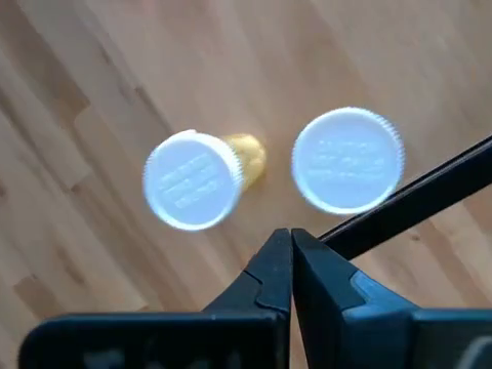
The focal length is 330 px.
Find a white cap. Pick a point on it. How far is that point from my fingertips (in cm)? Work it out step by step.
Where the fingertips would meet: at (295, 240), depth ~ 10.9 cm
White cap: at (349, 150), depth ~ 8.0 cm
Forward = object depth - fingertip depth = 8.0 - 10.9 = -2.9 cm
Right of the fingertips ~ 1.0 cm
Down from the fingertips ~ -2.7 cm
Total distance = sqrt(forward**2 + right**2 + down**2) = sqrt((-2.9)**2 + 1.0**2 + (-2.7)**2) = 4.1 cm
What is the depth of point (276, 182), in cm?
14.9
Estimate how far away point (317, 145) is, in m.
0.081
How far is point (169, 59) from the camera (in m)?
0.146
